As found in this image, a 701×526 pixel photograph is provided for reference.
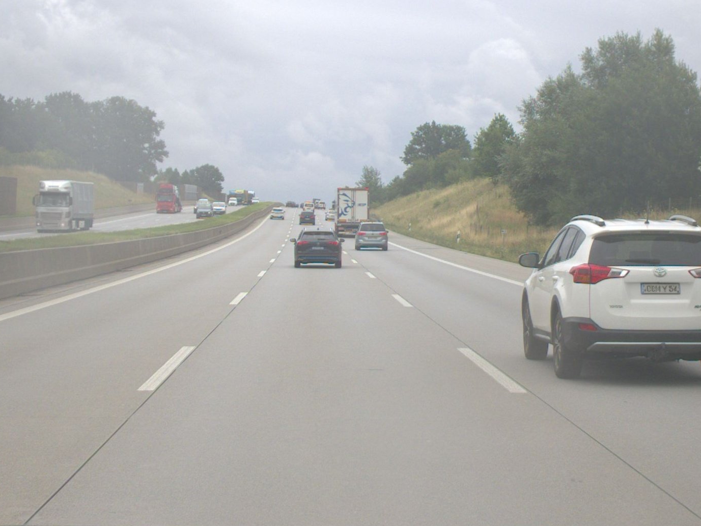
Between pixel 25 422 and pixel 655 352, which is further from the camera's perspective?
pixel 655 352

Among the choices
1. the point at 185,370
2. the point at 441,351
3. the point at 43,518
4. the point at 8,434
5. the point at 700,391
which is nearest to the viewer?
the point at 43,518

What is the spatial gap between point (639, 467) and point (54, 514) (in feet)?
13.3

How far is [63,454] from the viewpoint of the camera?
11.7 metres

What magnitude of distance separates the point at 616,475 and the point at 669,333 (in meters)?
4.77

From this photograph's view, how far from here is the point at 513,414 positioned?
1451cm

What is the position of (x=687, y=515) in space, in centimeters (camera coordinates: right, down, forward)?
(184, 137, 954)

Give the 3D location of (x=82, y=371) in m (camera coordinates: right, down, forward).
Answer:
(-2.81, 1.13, 18.27)

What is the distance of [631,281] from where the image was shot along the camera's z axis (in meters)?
15.7

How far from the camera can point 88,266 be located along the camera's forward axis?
48148 millimetres

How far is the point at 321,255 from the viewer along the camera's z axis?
60.9m

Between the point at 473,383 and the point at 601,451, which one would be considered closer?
the point at 601,451

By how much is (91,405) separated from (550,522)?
21.6 ft

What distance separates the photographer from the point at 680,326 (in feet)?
51.4

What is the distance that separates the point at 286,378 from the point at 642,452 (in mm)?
6408

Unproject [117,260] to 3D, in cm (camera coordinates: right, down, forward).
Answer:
(-728, -7, 5458)

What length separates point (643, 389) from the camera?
16905mm

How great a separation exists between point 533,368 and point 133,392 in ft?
16.7

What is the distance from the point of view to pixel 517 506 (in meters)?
9.73

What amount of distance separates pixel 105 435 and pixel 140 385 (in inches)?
158

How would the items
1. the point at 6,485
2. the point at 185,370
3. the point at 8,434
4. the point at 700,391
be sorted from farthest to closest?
the point at 185,370, the point at 700,391, the point at 8,434, the point at 6,485

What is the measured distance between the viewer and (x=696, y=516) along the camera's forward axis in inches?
374

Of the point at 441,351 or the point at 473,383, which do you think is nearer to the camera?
the point at 473,383
